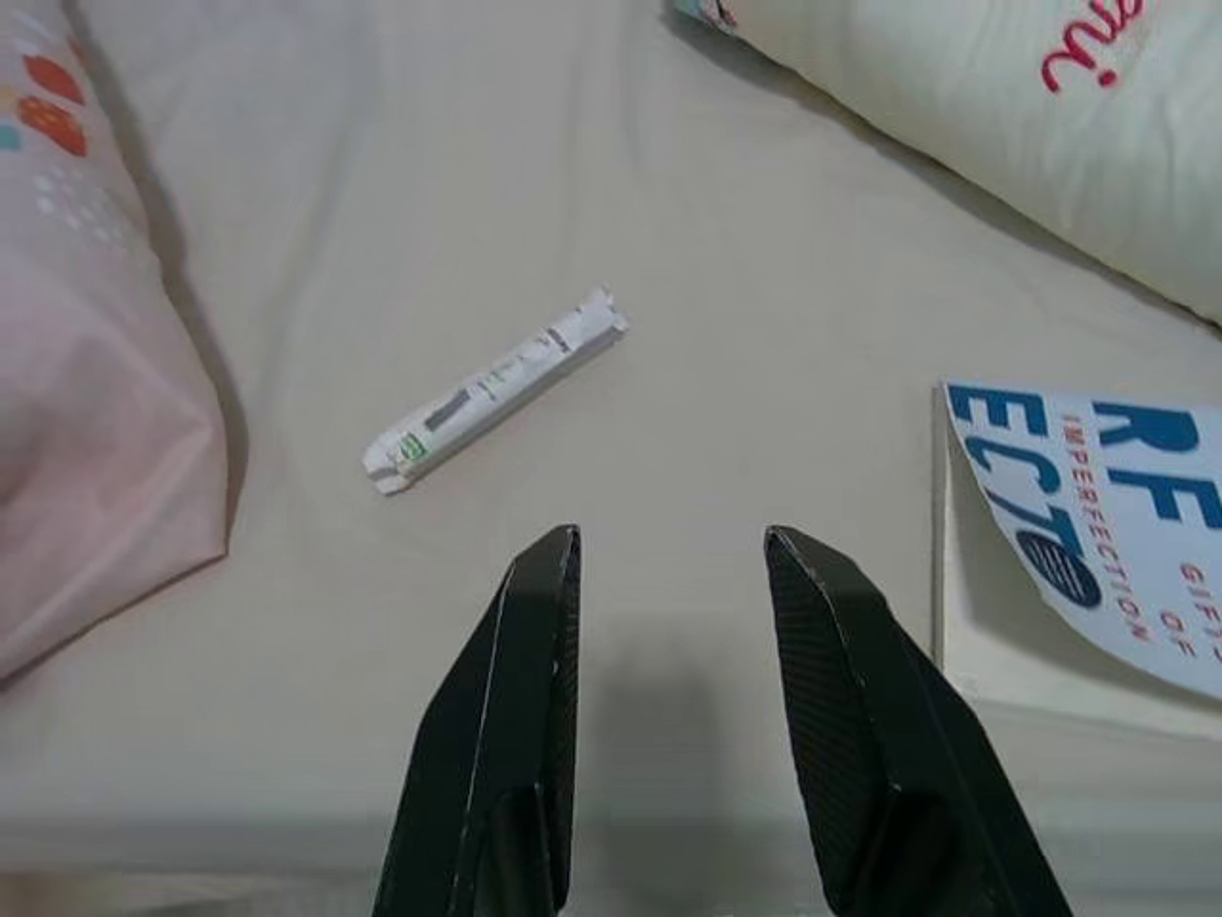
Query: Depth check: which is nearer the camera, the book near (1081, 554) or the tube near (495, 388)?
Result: the book
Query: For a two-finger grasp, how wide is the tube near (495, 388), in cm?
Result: 2.5 centimeters
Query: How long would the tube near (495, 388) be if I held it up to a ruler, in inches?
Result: 5.8 inches
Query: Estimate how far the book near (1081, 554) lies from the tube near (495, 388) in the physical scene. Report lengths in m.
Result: 0.255 meters
